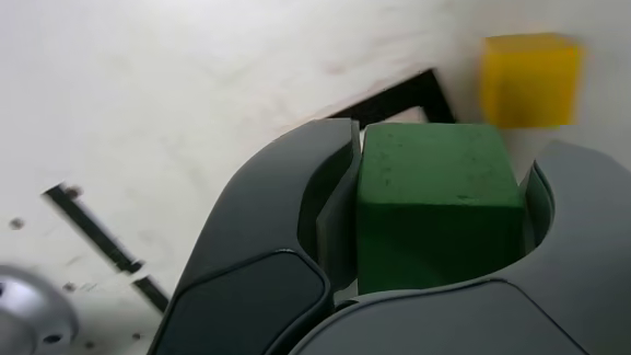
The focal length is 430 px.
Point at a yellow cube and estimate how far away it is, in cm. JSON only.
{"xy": [528, 70], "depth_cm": 20.2}
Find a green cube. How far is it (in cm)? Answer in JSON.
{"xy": [475, 207], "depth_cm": 9.4}
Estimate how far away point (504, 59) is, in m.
0.201
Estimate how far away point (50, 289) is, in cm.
35.4
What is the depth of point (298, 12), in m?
0.234
